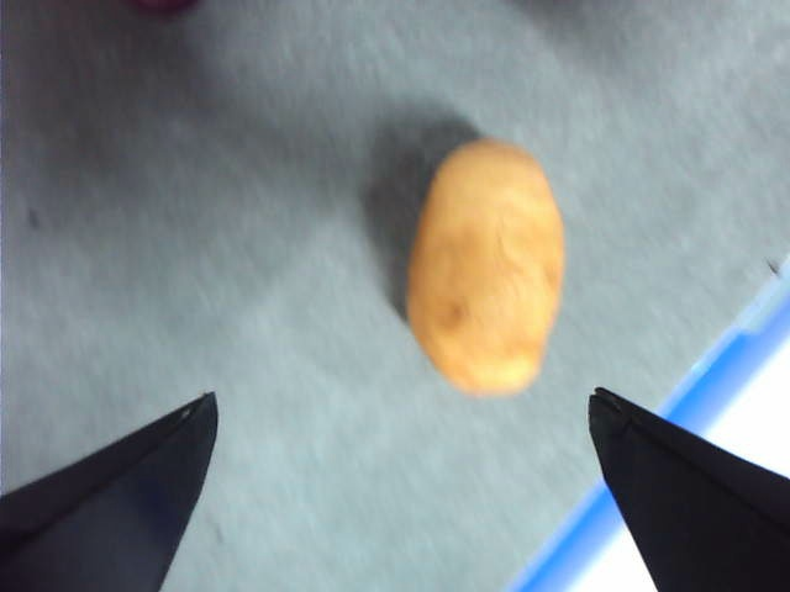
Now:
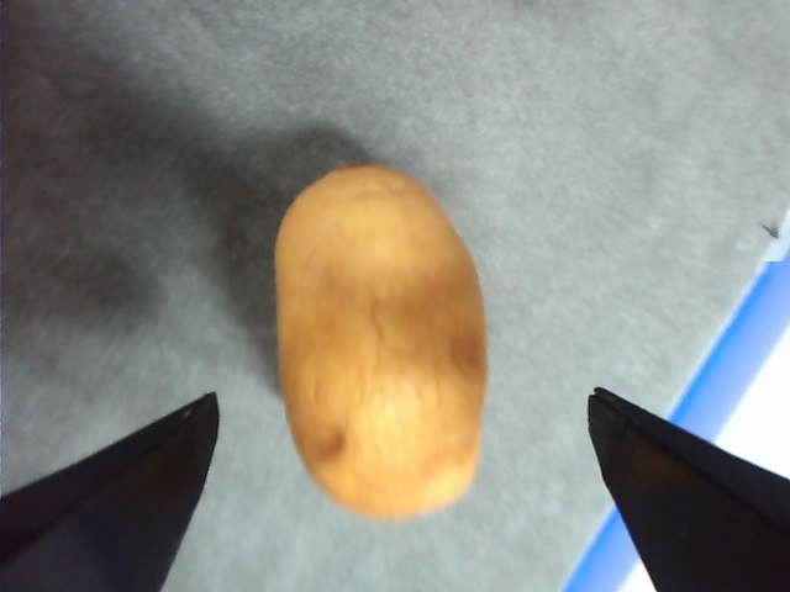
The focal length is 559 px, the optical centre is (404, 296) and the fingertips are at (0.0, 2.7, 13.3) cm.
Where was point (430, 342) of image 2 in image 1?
[530, 264]
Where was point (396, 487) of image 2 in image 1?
[486, 361]
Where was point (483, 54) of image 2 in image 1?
[580, 93]
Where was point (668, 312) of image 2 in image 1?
[687, 314]
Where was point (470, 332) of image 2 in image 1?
[555, 268]
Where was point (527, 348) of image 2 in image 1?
[576, 316]
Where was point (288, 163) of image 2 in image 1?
[433, 138]
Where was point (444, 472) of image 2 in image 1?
[520, 360]
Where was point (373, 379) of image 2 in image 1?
[490, 275]
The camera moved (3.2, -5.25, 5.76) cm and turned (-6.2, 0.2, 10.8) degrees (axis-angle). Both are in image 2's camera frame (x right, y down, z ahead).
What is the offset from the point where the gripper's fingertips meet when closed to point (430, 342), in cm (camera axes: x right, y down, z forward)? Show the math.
Match in image 1: (530, 264)
Lens distortion: small
Corrected for the turn = (530, 264) rotated by (6.2, -0.2, -10.8) degrees = (516, 180)
Parallax in y = 180 - 342 = -162 px
Pixels from centre = 180 - 296 = -116 px
Depth = (focal length * move down - pixels from centre * move ahead) / parallax = (559 * (-5.25) - (-116) * 5.76) / (-162) = (-2934.75 - (-668.16)) / (-162) = -2266.59 / (-162) = 14.0 cm
Right of the camera = (x - centre x) * depth / focal length = (430 - 404) * 14.0 / 559 = 0.7 cm
Down from the camera = (y - centre y) * depth / focal length = (342 - 296) * 14.0 / 559 = 1.2 cm
Offset = (right, down, depth) - fingertips = (0.7, 1.2, 14.0) - (0.0, 2.7, 13.3) = (0.7, -1.5, 0.7) cm
If I closed now, would that point be between the fingertips? maybe
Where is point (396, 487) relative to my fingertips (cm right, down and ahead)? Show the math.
Match in image 1: (486, 361)
Lens distortion: small
Corrected for the turn = (486, 361) rotated by (6.2, -0.2, -10.8) degrees = (489, 284)
Parallax in y = 284 - 487 = -203 px
Pixels from centre = 284 - 296 = -12 px
Depth = (focal length * move down - pixels from centre * move ahead) / parallax = (559 * (-5.25) - (-12) * 5.76) / (-203) = (-2934.75 - (-69.12)) / (-203) = -2865.63 / (-203) = 14.1 cm
Right of the camera = (x - centre x) * depth / focal length = (396 - 404) * 14.1 / 559 = -0.2 cm
Down from the camera = (y - centre y) * depth / focal length = (487 - 296) * 14.1 / 559 = 4.8 cm
Offset = (right, down, depth) - fingertips = (-0.2, 4.8, 14.1) - (0.0, 2.7, 13.3) = (-0.2, 2.1, 0.8) cm
If I closed now, would that point be between the fingertips? no
